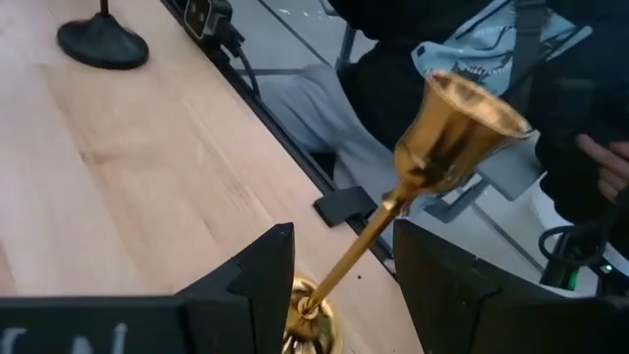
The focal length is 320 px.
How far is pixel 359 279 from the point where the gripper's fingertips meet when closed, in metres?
0.135

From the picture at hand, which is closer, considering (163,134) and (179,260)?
(179,260)

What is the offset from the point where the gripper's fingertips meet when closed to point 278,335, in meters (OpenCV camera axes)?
(-0.020, 0.021, -0.027)

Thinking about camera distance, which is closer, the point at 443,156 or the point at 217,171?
the point at 443,156

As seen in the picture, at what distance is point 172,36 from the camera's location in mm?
346

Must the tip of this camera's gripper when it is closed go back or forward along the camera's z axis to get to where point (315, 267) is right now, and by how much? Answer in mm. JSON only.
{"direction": "forward", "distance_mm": 114}

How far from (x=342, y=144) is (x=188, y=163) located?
0.550m

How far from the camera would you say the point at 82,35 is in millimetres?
264

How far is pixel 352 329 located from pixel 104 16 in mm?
326

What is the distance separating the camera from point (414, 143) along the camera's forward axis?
0.099m

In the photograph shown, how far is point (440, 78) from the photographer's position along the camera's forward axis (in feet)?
0.303

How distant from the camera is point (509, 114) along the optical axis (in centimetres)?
8.9

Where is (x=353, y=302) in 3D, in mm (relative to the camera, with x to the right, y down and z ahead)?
(25, 84, 217)

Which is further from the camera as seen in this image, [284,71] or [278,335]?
[284,71]

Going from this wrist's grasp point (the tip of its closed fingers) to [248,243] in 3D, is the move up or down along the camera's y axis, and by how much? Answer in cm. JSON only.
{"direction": "down", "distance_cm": 2.3}

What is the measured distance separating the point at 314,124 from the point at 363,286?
0.575 metres

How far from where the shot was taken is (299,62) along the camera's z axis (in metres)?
2.382

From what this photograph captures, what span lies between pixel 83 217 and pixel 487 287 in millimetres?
205

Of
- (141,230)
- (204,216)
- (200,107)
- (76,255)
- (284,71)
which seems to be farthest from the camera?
(284,71)

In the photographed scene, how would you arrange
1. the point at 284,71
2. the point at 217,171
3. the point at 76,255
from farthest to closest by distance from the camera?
the point at 284,71 > the point at 217,171 > the point at 76,255

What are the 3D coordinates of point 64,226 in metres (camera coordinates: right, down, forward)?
(-0.139, 0.026, 0.173)

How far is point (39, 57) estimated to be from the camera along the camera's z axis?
247 millimetres

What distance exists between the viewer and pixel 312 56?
2.546 m

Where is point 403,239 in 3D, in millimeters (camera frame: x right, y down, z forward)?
(26, 18, 95)

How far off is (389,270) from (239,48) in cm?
26.8

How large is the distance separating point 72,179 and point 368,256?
20.8 cm

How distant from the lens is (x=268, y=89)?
2.602 feet
